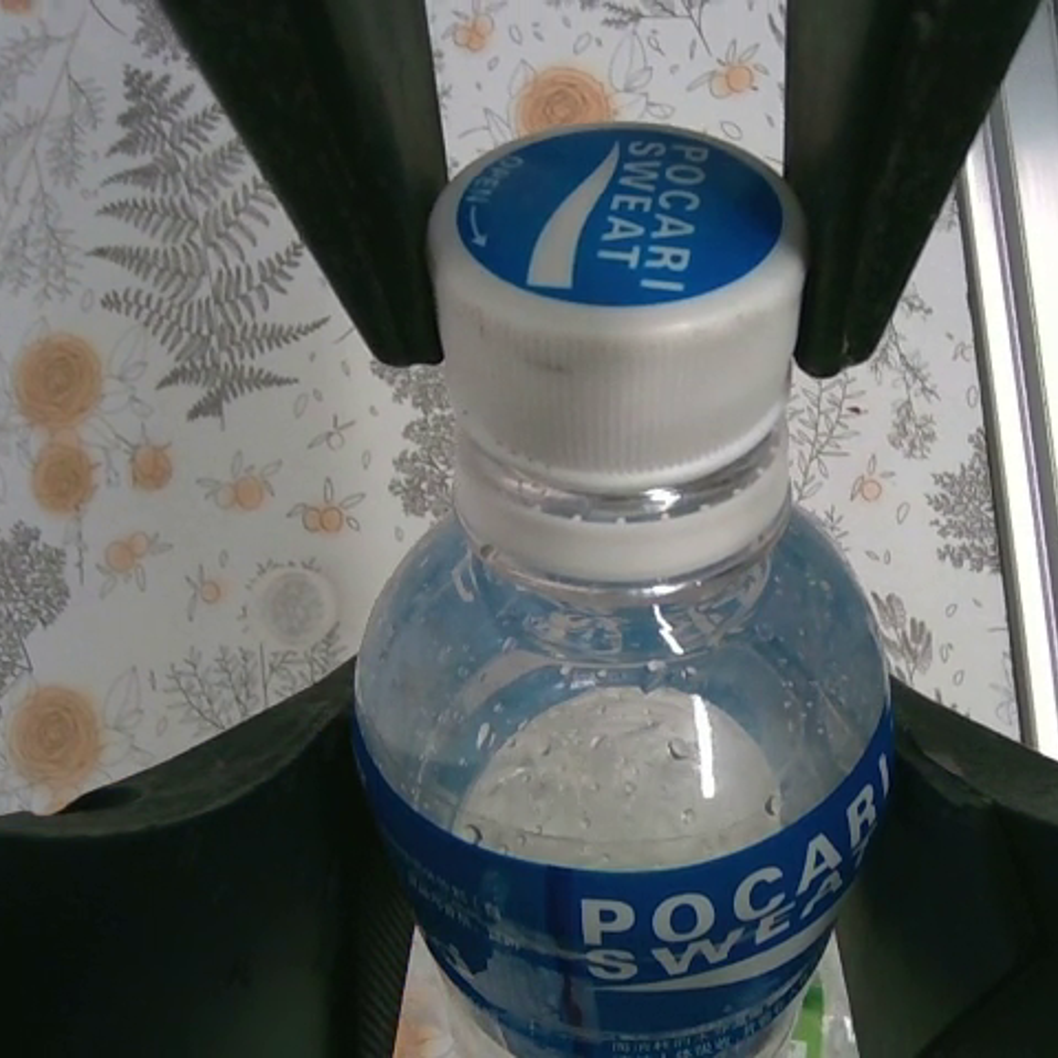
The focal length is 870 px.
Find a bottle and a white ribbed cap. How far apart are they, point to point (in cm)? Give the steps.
Bottle: at (624, 726), depth ≈ 8.0 cm
White ribbed cap: at (618, 263), depth ≈ 6.1 cm
Offset across the image ≈ 3.7 cm
Depth offset = 8.0 - 6.1 = 1.9 cm
Straight-line distance = √(offset across the image² + depth offset²) = √(3.7² + 1.9²) = 4.2 cm
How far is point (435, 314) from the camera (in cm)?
6.7
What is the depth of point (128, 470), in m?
0.35
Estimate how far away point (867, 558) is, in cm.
32.4
